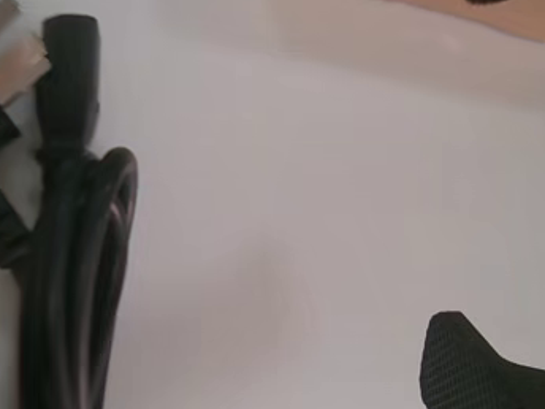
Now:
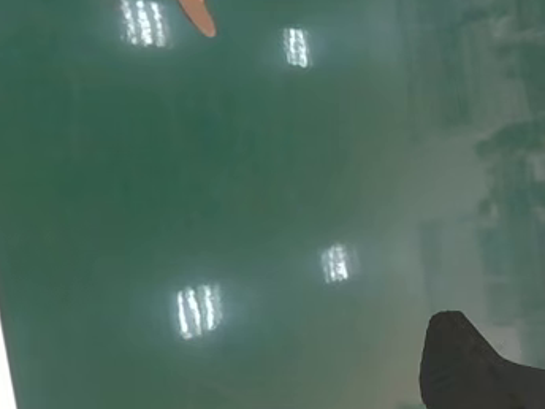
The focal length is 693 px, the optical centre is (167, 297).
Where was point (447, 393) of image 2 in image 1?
on the gripper
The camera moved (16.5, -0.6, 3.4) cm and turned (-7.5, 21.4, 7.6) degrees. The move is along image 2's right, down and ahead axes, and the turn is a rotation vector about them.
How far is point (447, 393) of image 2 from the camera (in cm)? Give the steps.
Match in image 1: it moves with the camera, so can't triangulate
Estimated depth ≈ 13.9 cm
